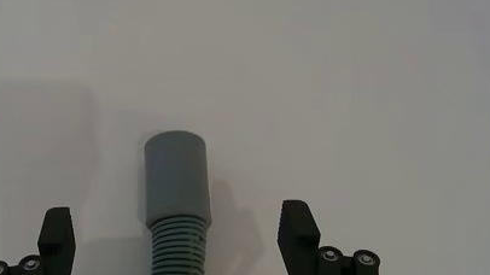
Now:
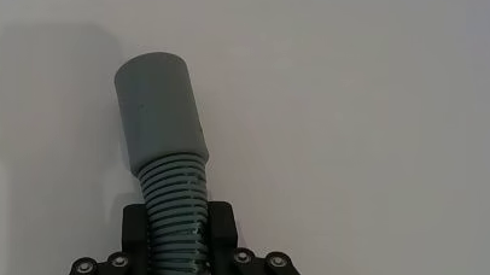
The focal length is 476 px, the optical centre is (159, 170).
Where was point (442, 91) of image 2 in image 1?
[392, 174]
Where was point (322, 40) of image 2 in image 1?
[294, 128]
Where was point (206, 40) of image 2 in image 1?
[198, 125]
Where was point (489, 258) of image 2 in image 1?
out of view
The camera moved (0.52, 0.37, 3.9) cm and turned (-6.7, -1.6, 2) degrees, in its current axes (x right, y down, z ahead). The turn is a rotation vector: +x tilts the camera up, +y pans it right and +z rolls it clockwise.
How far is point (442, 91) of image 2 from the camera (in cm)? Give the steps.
In image 1: (392, 174)
Lens distortion: small
Without the rotation = (392, 174) rotated by (6.7, 1.6, -2) degrees = (409, 109)
Disparity in x = 409 − 442 = -33 px
Pixels from centre = 409 − 159 = 250 px
Depth = (focal length × move right − pixels from centre × move ahead) / disparity = (476 × 0.52 − 250 × 3.9) / (-33) = (247.52 − 975) / (-33) = -727.48 / (-33) = 22.0 cm
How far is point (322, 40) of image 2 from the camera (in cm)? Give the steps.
In image 1: (294, 128)
Lens distortion: small
Without the rotation = (294, 128) rotated by (6.7, 1.6, -2) degrees = (309, 65)
Disparity in y = 65 − 40 = 25 px
Pixels from centre = 65 − 170 = -105 px
Depth = (focal length × move down − pixels from centre × move ahead) / disparity = (476 × 0.37 − (-105) × 3.9) / 25 = (176.12 − (-409.5)) / 25 = 585.62 / 25 = 23.4 cm
